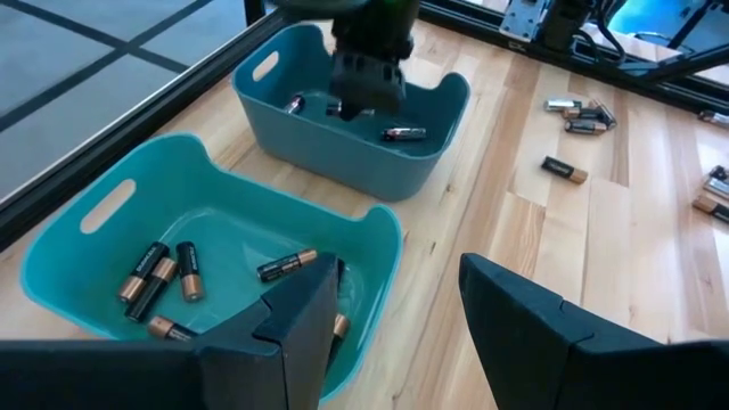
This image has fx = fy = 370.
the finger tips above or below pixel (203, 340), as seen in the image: Above.
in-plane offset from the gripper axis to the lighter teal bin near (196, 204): Left 16.1 centimetres and down 5.1 centimetres.
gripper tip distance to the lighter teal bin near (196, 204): 26.6 centimetres.
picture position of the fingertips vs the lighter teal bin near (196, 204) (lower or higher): Lower.
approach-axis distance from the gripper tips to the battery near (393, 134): 31.3 centimetres.
